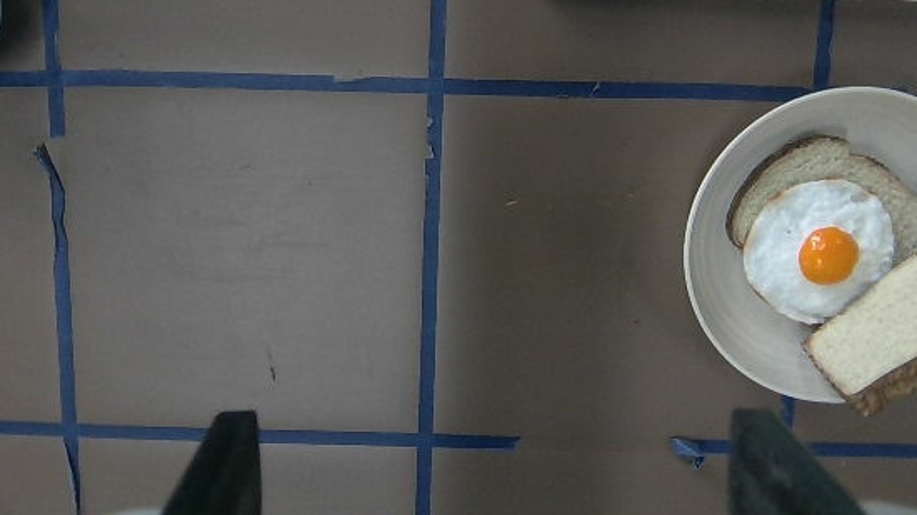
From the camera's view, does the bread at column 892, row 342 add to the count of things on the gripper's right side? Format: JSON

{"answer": "yes"}

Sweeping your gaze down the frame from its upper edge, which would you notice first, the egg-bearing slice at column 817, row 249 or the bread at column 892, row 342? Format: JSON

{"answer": "the egg-bearing slice"}

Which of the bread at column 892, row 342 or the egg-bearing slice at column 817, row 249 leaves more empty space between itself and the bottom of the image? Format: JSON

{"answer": "the egg-bearing slice"}

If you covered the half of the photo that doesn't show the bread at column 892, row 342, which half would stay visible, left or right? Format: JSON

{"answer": "right"}

